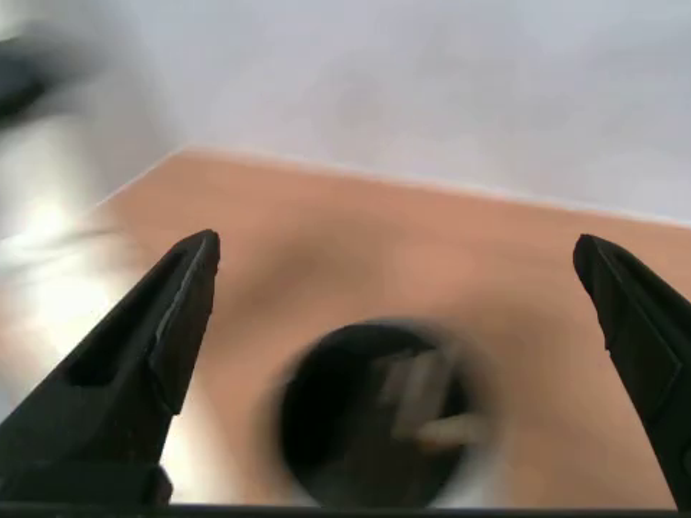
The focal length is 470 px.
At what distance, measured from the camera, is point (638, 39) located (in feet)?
1.698

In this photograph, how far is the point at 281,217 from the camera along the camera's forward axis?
34.10 inches

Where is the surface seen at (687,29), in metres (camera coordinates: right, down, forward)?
(0.368, -0.248, 0.489)

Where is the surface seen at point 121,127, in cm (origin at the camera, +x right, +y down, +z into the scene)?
(-49.7, -29.4, 106.6)

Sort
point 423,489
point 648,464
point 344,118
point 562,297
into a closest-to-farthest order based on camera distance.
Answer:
1. point 423,489
2. point 648,464
3. point 562,297
4. point 344,118

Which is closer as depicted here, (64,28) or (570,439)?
(570,439)

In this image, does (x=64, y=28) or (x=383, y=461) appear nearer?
(x=383, y=461)

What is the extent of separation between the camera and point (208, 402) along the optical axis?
592 millimetres

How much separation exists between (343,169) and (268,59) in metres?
0.236

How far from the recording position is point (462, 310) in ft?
1.989

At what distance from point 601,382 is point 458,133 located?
417 mm

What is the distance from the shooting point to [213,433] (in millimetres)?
555

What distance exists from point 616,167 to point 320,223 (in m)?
0.465

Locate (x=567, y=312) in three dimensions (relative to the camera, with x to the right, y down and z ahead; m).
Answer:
(0.271, 0.065, 0.563)

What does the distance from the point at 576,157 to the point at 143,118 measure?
927mm

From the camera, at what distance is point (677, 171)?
0.594 m

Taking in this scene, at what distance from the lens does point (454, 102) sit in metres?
0.695

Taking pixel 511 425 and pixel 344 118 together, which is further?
pixel 344 118

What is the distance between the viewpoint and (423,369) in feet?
1.034

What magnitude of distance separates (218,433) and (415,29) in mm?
583

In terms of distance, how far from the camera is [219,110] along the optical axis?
98.7 cm

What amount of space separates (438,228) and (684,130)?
1.128 feet

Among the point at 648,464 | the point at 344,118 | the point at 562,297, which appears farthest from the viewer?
the point at 344,118
